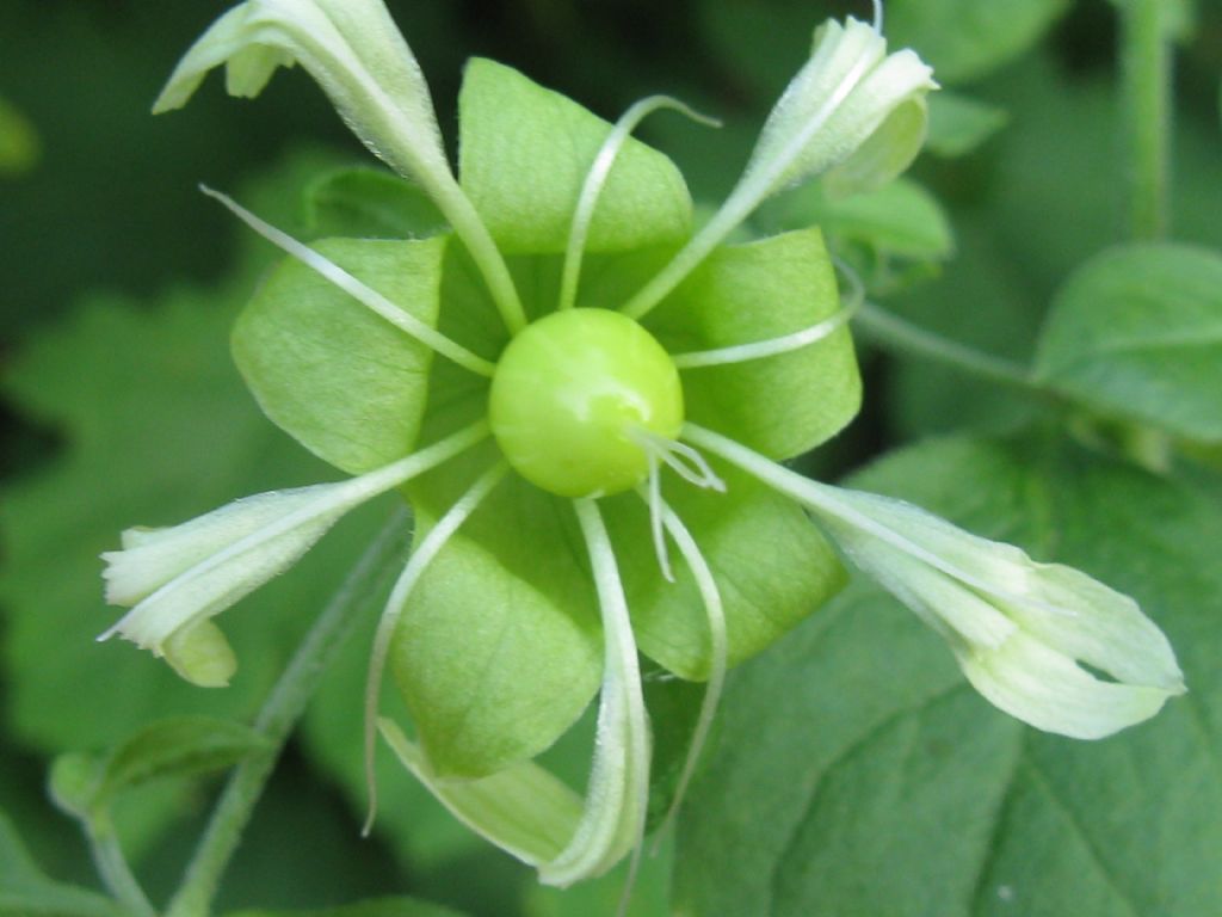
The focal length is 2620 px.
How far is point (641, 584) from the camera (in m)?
0.11
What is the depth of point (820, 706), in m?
0.13
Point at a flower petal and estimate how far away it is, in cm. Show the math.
Location: (240, 548)
Opposite edges: (104, 635), (486, 426)
Size in pixels = √((486 − 104)² + (635 − 426)²) = 435 px
Actual size ≈ 1.7 cm
Depth = focal length × actual size / size in pixels = 2620 × 1.7 / 435 = 10.2 cm
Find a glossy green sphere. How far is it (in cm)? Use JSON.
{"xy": [584, 402], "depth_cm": 10.4}
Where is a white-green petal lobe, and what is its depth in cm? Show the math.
Location: (997, 608)
Opposite edges: (689, 424), (1161, 707)
Size in pixels = √((1161 − 689)² + (707 − 424)²) = 550 px
Actual size ≈ 2.2 cm
Depth = focal length × actual size / size in pixels = 2620 × 2.2 / 550 = 10.5 cm
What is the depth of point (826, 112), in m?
0.11
